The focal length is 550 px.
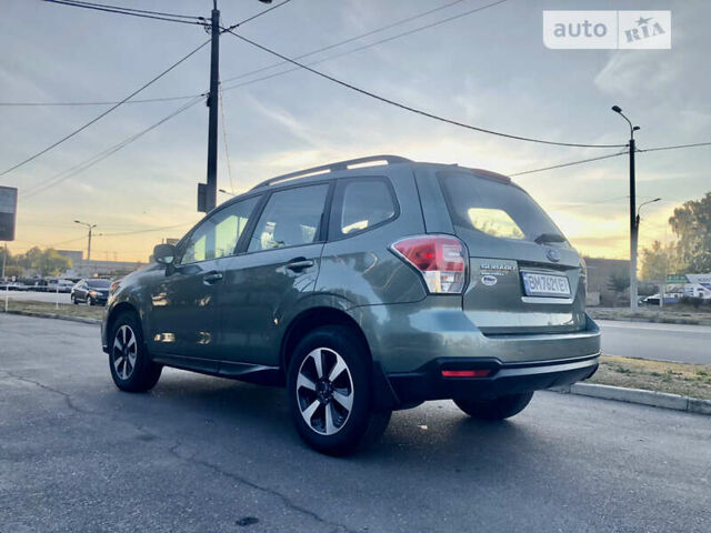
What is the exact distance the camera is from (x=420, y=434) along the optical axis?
4.02 metres

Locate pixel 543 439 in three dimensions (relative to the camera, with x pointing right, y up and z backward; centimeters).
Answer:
(137, -125, -400)

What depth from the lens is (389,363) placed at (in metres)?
3.09

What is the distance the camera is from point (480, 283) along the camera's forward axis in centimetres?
313

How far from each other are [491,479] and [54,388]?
4.47 metres

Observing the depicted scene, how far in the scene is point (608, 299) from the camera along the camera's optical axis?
41.3 meters

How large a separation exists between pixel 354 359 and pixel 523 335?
39.5 inches

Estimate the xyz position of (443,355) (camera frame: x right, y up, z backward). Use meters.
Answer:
(0.47, -0.48, -2.95)

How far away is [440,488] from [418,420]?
1.50 meters

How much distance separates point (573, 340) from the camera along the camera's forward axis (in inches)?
138

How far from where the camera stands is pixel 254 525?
2434mm

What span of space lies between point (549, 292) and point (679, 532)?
148 cm

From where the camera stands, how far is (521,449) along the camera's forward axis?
3.73 metres

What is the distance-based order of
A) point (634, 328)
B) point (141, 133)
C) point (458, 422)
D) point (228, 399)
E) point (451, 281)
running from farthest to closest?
point (141, 133) > point (634, 328) > point (228, 399) > point (458, 422) > point (451, 281)

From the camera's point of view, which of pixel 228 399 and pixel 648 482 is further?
pixel 228 399

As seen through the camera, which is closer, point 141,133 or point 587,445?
point 587,445

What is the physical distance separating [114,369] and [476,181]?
13.4 ft

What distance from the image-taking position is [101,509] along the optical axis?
2584mm

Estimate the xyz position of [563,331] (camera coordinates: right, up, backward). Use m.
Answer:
(1.34, -0.42, -3.55)

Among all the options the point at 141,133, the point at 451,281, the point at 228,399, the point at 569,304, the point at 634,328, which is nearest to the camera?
the point at 451,281

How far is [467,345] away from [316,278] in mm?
1112

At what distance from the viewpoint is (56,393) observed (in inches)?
206

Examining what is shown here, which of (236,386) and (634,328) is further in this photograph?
(634,328)
